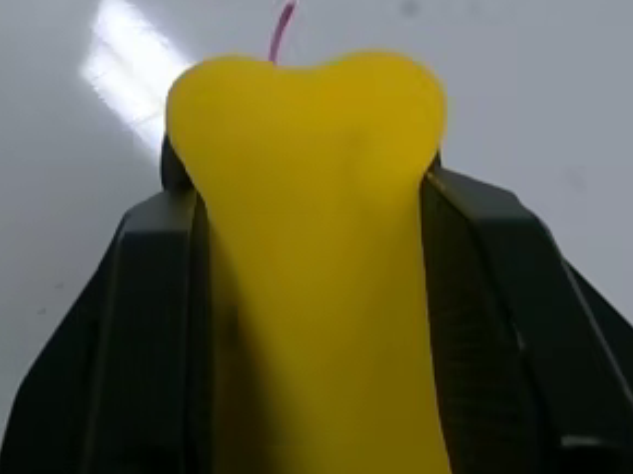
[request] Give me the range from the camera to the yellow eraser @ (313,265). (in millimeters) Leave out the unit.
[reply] 96
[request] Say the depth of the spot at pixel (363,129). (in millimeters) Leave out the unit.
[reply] 101
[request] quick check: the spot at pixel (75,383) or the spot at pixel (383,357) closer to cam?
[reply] spot at pixel (75,383)
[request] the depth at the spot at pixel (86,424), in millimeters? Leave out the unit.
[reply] 63
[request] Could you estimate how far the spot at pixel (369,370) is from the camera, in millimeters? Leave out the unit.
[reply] 94
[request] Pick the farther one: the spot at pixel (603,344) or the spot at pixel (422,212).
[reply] spot at pixel (422,212)
